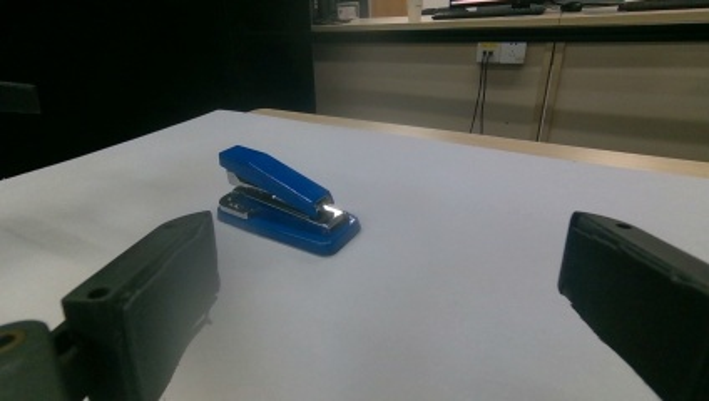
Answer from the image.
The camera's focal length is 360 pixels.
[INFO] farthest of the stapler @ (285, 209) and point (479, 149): Point (479, 149).
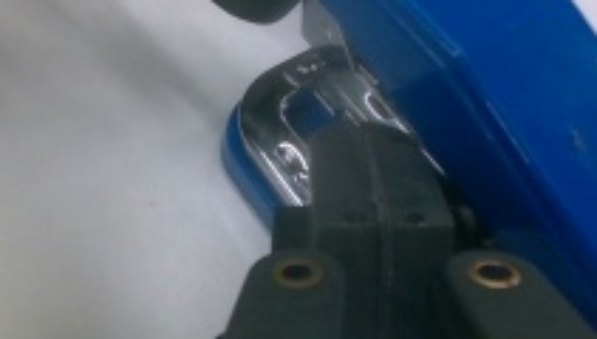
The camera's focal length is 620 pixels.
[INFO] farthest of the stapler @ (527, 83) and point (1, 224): Point (1, 224).
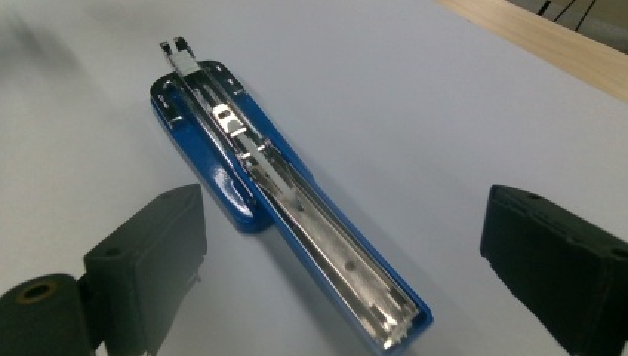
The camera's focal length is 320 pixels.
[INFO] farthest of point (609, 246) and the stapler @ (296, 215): The stapler @ (296, 215).
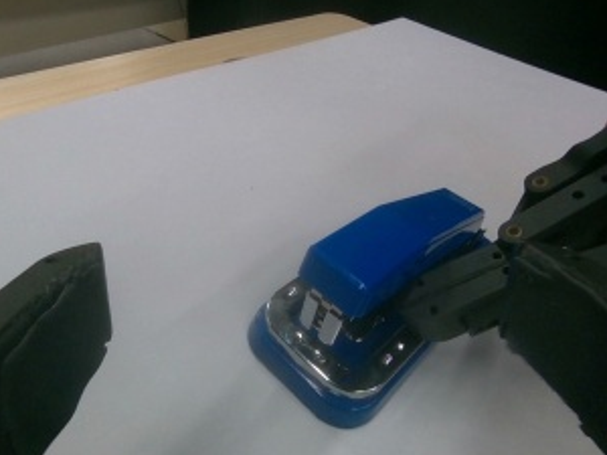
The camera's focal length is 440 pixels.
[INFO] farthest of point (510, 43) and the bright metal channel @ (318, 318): Point (510, 43).
